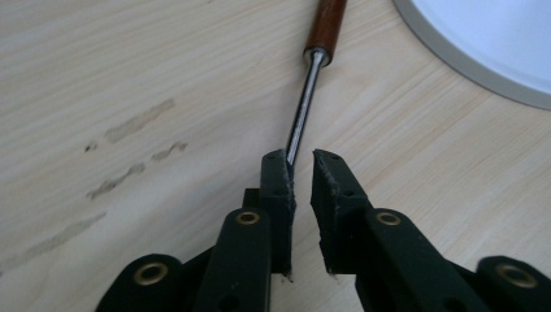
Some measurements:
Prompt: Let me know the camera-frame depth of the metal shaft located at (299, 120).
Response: approx. 14.1 cm

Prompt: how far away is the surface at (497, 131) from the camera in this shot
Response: approx. 16.9 cm

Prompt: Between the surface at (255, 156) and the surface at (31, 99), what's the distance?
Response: approx. 13.1 cm

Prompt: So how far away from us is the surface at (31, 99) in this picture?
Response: approx. 15.8 cm

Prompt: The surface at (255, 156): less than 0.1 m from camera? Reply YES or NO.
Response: NO

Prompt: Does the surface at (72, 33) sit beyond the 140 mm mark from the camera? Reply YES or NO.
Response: YES

